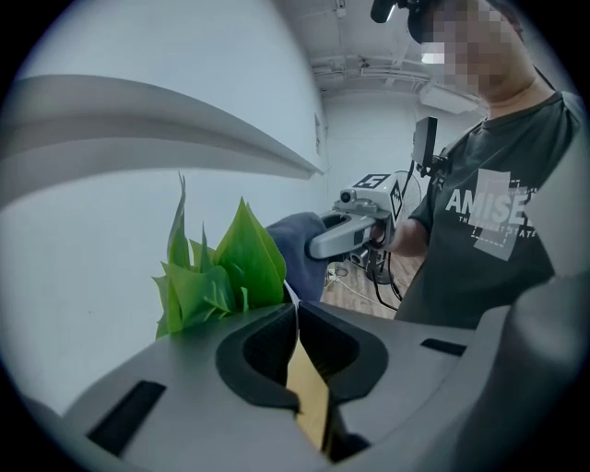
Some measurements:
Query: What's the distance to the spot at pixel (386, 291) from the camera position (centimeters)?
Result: Looks like 150.9 centimeters.
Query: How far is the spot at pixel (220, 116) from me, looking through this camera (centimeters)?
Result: About 33.6 centimeters from the camera.
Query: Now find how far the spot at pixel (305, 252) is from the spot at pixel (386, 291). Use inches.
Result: roughly 75.6 inches
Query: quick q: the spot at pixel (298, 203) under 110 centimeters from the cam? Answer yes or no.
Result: No
